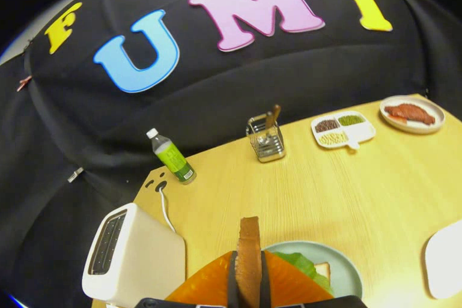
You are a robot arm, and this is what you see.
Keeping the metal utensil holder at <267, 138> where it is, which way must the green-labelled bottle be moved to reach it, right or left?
right
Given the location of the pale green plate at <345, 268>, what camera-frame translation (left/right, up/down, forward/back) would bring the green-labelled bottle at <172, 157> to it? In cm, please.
right by 36.2, down by 21.3, back by 31.4
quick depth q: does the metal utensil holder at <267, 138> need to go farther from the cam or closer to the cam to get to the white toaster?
closer
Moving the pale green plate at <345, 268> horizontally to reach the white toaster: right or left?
left
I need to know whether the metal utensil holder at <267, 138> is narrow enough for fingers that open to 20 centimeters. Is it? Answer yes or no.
yes
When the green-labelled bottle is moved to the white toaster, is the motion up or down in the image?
down
